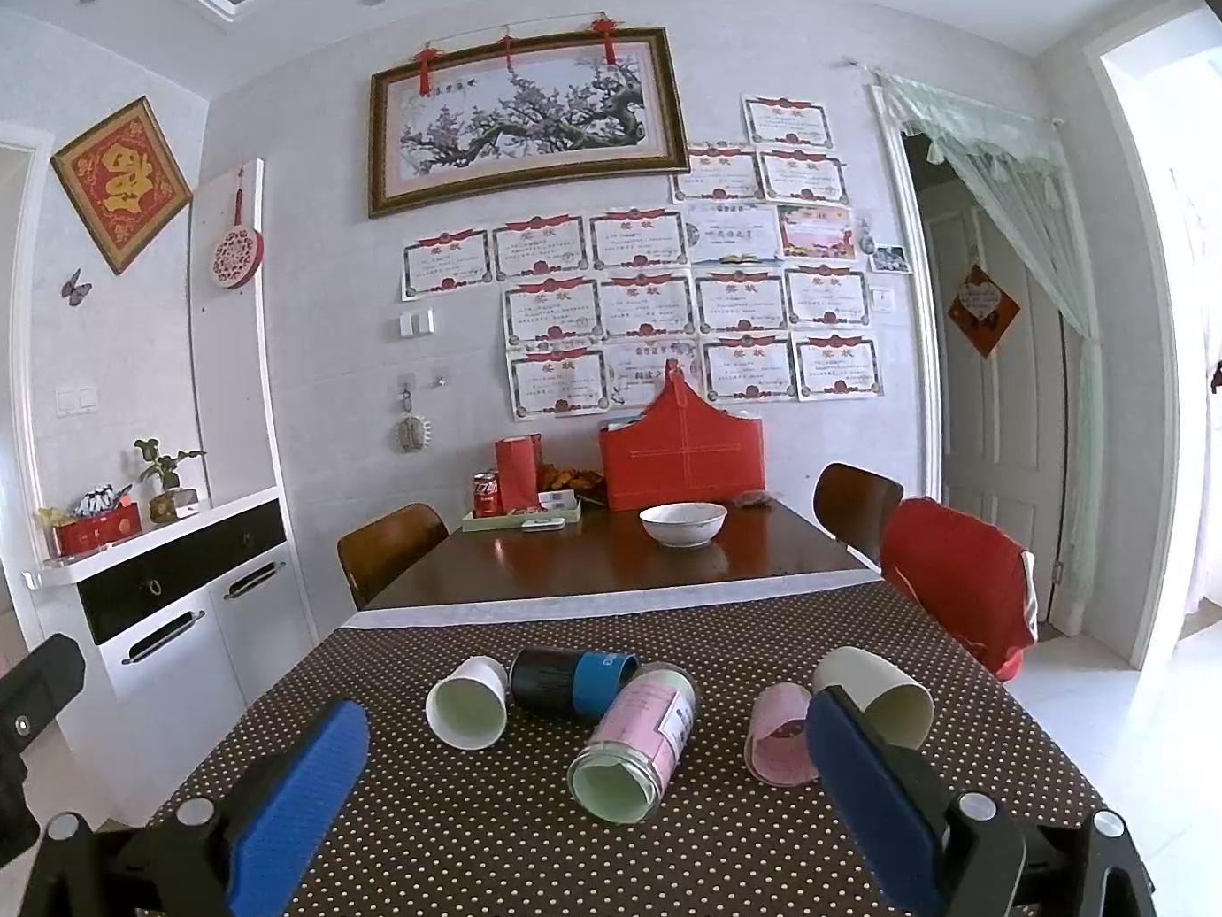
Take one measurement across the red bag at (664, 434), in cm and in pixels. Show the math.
Physical size ≈ 41.9 cm
Opposite edges: (599, 441), (762, 425)
Size in pixels = √((762 − 599)² + (441 − 425)²) = 164 px
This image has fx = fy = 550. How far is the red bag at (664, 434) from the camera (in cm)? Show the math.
Depth = focal length × physical size ÷ size in pixels = 550 × 41.9 ÷ 164 = 140.5 cm
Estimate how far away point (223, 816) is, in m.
0.064
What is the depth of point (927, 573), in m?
0.787
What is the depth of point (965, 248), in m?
1.786
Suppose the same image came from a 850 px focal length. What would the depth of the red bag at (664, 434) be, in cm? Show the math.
Depth = focal length × physical size ÷ size in pixels = 850 × 41.9 ÷ 164 = 217.2 cm
